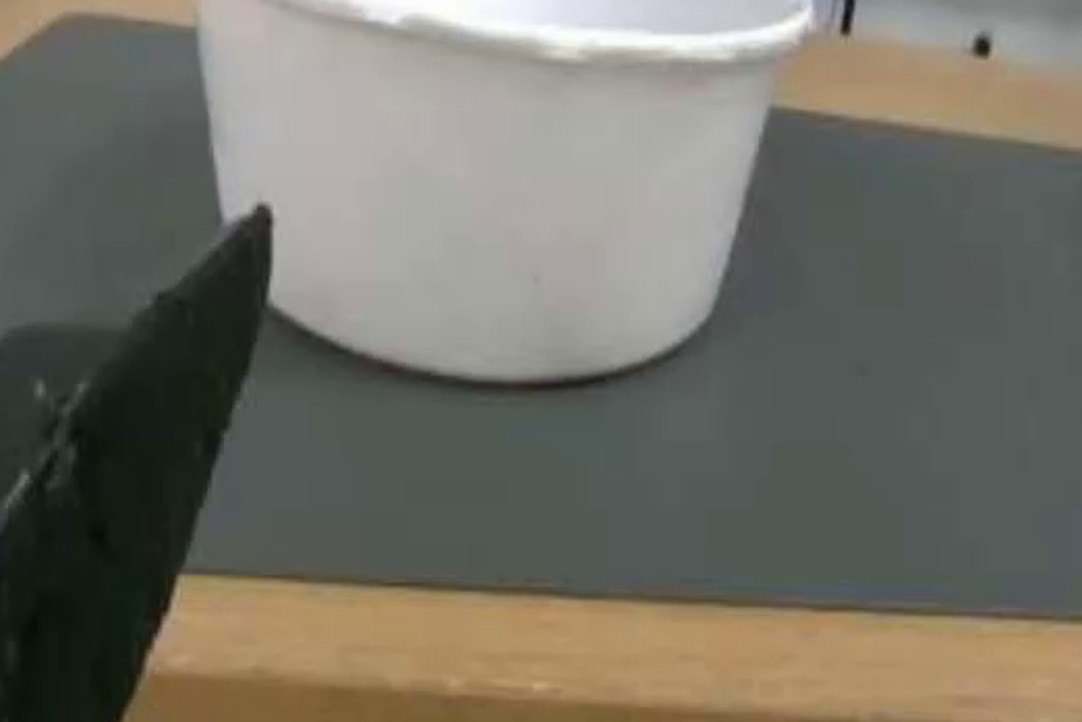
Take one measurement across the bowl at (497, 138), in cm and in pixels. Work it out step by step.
True size ≈ 18.5 cm
Opposite edges: (204, 83), (748, 185)
Size in the image = √((748 − 204)² + (185 − 83)²) = 553 px
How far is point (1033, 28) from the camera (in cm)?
310.4
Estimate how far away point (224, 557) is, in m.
0.261
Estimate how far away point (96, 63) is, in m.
0.522
